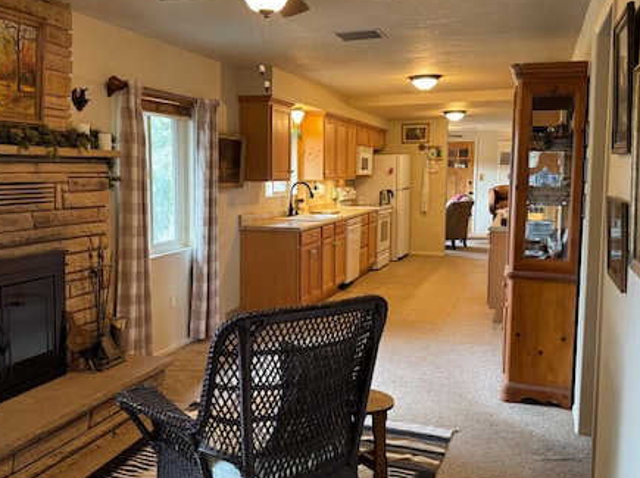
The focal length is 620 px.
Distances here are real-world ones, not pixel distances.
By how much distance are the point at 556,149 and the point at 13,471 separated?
3.41 meters

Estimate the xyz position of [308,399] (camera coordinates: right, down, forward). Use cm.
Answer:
(-4, 53, 207)

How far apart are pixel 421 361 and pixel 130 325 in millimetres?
2183

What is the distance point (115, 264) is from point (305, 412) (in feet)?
8.28

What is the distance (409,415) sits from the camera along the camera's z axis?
3782mm

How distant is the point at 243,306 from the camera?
239 inches

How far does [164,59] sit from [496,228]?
3.37 m

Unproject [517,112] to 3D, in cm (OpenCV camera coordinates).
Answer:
(122, -78, 392)

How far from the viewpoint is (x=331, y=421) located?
7.23ft

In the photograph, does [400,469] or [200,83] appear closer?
[400,469]

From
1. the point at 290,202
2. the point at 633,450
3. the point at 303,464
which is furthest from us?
the point at 290,202

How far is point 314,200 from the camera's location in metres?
8.11

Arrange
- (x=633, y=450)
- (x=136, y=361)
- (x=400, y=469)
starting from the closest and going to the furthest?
(x=633, y=450)
(x=400, y=469)
(x=136, y=361)

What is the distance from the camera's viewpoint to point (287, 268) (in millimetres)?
5907

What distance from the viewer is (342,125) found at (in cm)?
807

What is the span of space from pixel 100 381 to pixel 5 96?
163 centimetres

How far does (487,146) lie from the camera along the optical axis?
45.5ft

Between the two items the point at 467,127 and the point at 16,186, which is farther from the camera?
the point at 467,127

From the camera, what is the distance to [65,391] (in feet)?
10.7

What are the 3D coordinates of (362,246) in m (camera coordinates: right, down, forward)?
(0.55, 0.10, 8.18)

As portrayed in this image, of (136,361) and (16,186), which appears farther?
(136,361)

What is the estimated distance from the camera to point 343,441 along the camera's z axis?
2285 mm

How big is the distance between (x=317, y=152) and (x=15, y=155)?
467cm
